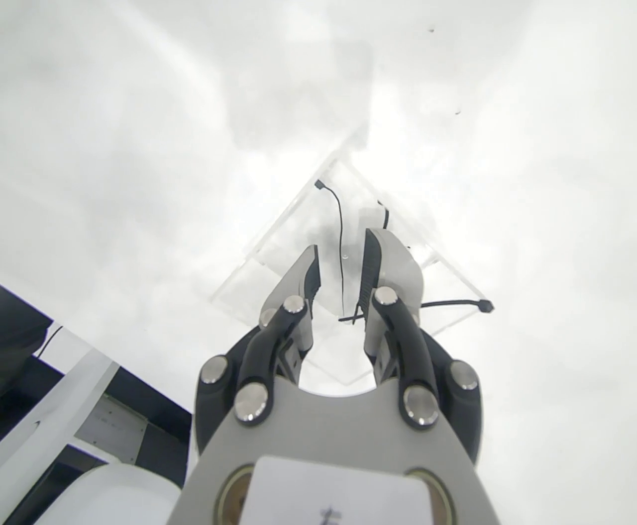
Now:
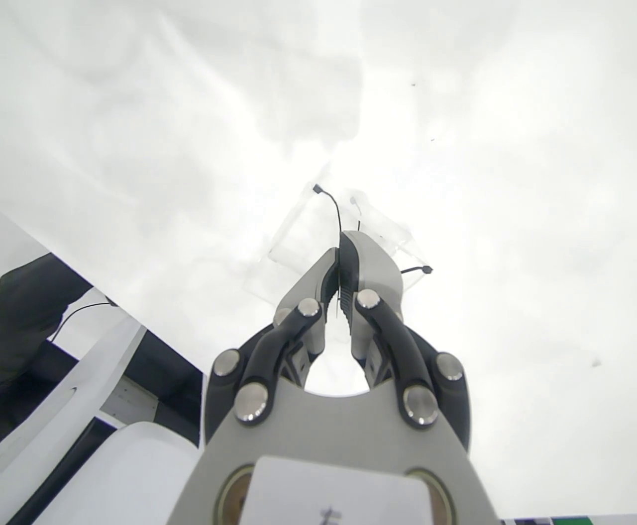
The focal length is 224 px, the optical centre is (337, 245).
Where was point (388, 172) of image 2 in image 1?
[404, 157]
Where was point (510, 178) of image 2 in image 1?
[571, 160]
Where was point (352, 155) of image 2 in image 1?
[355, 135]
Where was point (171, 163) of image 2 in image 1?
[111, 151]
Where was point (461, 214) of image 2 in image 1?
[501, 211]
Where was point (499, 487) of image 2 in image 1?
[525, 520]
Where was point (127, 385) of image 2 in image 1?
[112, 407]
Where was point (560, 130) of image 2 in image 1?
out of view
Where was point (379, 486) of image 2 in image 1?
on the gripper
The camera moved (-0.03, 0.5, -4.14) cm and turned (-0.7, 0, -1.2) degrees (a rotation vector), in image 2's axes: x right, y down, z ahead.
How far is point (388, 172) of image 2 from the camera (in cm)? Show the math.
In image 1: (404, 157)
Lens distortion: small
With the camera's turn undone = (404, 157) rotated by (0.7, 0, 1.2) degrees = (406, 155)
Disparity in x = 406 − 388 = 18 px
Pixels from centre = 406 − 337 = 69 px
Depth = (focal length × move right − pixels from centre × move ahead) ÷ disparity = (224 × (-0.03) − 69 × (-4.14)) ÷ 18 = (-6.72 − (-285.66)) ÷ 18 = 278.94 ÷ 18 = 15.5 cm
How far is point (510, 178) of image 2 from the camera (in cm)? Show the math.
In image 1: (571, 160)
Lens distortion: small
With the camera's turn undone = (571, 160) rotated by (0.7, 0, 1.2) degrees = (574, 162)
Disparity in x = 574 − 510 = 64 px
Pixels from centre = 574 − 337 = 237 px
Depth = (focal length × move right − pixels from centre × move ahead) ÷ disparity = (224 × (-0.03) − 237 × (-4.14)) ÷ 64 = (-6.72 − (-981.18)) ÷ 64 = 974.46 ÷ 64 = 15.2 cm
